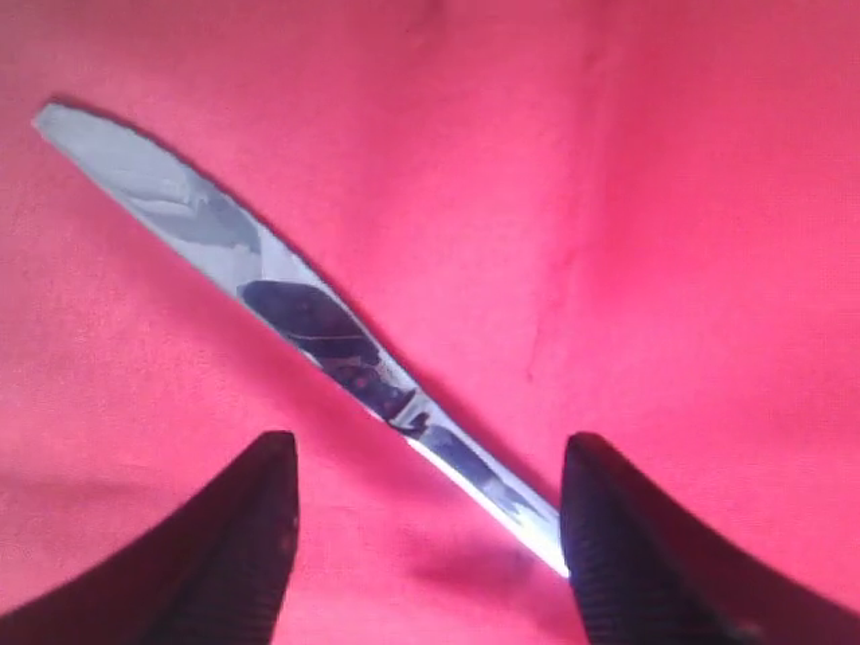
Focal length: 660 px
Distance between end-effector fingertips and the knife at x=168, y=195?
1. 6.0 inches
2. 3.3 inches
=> 2
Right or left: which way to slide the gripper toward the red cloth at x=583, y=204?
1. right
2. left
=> 1
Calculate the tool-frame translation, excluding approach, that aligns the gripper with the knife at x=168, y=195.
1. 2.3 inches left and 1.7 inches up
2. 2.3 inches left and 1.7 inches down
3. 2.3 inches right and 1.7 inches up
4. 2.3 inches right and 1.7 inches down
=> 1
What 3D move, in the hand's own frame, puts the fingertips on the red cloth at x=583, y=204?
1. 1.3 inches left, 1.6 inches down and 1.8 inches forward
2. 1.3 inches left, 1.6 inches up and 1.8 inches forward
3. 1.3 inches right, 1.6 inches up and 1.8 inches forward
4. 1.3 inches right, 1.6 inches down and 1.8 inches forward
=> 3
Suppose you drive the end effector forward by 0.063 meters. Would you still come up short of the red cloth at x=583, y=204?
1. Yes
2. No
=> 2
